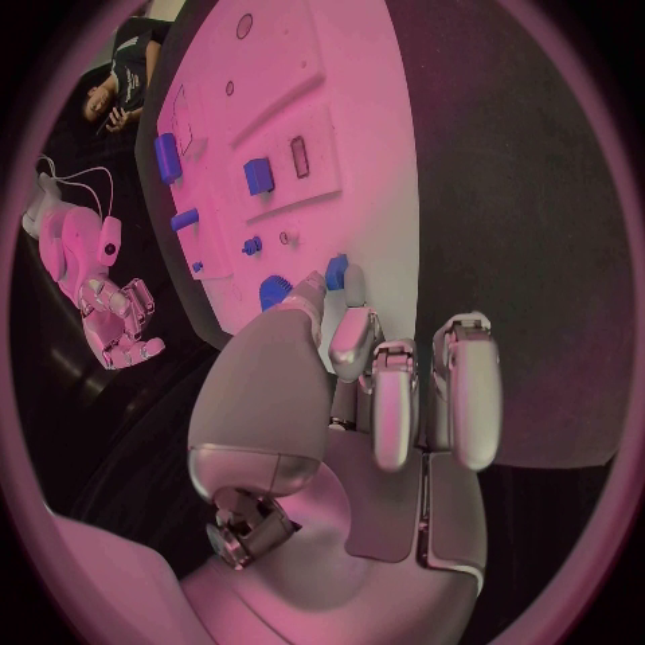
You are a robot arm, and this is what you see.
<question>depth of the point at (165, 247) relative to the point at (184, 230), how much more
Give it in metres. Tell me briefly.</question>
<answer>My estimate is 0.13 metres.</answer>
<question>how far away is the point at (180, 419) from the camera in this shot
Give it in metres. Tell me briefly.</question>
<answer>Looks like 0.68 metres.</answer>
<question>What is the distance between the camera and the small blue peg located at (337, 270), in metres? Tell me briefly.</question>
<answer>It's 0.13 metres away.</answer>
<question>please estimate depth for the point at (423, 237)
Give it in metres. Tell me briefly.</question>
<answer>Looks like 0.11 metres.</answer>
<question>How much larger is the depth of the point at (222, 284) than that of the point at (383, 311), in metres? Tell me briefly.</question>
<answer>It's 0.12 metres farther away.</answer>
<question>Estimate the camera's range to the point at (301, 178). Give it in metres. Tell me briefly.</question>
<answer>I'd estimate 0.12 metres.</answer>
